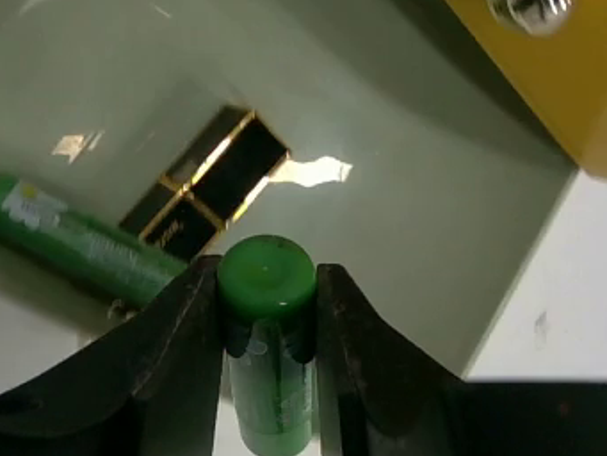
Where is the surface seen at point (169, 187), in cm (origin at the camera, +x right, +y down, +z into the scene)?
(-4.6, -1.4, 23.8)

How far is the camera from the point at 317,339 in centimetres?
13.3

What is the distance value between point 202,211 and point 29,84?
0.072 m

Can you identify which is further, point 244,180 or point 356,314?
point 244,180

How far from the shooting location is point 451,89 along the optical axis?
0.901 ft

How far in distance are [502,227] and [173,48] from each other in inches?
5.45

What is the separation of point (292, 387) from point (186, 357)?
1.95 inches

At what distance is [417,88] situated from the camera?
10.99 inches

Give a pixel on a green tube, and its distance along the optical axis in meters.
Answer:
(269, 362), 0.135 meters

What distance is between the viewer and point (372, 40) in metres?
0.275

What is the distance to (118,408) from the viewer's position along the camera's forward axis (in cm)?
7.2

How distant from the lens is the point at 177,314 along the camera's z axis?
10.9 cm

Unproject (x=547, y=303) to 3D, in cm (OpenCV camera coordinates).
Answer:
(14.3, 4.4, 41.2)

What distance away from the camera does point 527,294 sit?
0.400 metres

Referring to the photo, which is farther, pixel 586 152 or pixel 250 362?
pixel 586 152

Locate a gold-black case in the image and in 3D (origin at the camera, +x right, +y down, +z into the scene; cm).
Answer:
(209,175), at (-3.2, -1.8, 23.7)

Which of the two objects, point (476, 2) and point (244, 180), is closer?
point (476, 2)

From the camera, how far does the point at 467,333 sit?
253 mm

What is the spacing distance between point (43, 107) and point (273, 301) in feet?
0.488
